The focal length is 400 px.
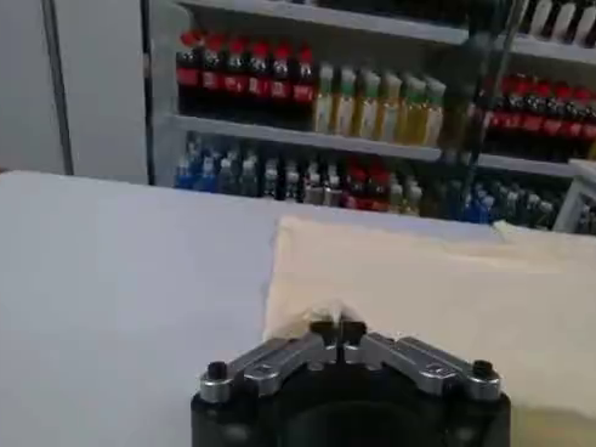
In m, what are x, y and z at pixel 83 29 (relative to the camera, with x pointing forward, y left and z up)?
(1.767, 0.928, 0.838)

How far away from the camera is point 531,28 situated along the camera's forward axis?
1.212 meters

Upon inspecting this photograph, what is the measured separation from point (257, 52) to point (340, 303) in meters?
1.077

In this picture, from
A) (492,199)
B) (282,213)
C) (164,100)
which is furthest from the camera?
(492,199)

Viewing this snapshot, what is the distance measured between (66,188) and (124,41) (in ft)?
4.983

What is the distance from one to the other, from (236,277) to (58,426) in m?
0.195

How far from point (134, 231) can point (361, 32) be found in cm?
129.9

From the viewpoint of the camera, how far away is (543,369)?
1.091ft

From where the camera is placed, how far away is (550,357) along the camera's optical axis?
1.136ft

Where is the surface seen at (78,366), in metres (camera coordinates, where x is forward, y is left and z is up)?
(0.282, 0.153, -0.100)

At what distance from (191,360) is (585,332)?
1.246 feet

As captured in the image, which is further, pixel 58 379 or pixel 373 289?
pixel 373 289

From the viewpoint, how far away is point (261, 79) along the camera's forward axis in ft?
4.097

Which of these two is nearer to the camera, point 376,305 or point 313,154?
point 376,305

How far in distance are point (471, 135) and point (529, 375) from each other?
103.0 centimetres

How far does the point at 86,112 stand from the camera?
1.901m

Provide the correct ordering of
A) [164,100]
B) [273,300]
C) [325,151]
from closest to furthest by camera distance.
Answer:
[273,300] < [164,100] < [325,151]

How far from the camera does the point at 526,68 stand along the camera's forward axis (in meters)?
1.483

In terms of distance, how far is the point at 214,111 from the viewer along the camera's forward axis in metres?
1.298

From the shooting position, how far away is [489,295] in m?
0.427

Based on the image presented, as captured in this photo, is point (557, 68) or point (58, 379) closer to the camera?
point (58, 379)

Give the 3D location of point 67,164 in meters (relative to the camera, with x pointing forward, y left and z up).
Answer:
(1.983, 1.119, 0.286)

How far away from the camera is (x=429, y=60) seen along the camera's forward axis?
151.8 centimetres
